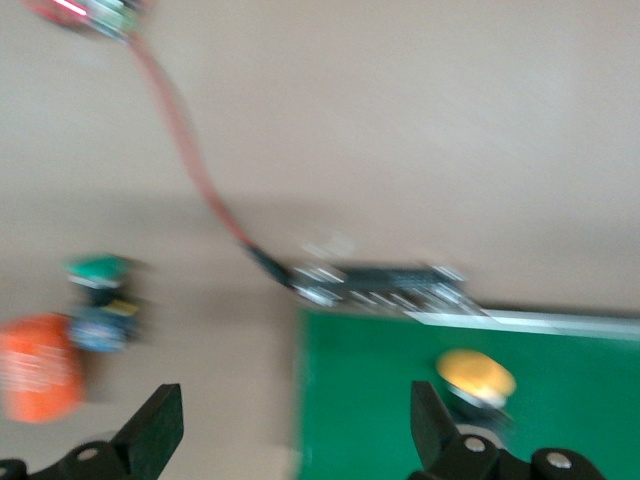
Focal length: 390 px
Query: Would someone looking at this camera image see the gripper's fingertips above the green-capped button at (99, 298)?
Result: no
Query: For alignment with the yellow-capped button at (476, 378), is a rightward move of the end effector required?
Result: yes
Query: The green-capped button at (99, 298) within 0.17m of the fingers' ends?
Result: no
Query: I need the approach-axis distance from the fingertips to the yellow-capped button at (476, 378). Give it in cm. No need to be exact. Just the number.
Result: 10
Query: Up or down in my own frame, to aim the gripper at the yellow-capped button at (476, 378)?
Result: down
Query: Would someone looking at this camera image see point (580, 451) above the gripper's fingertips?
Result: no
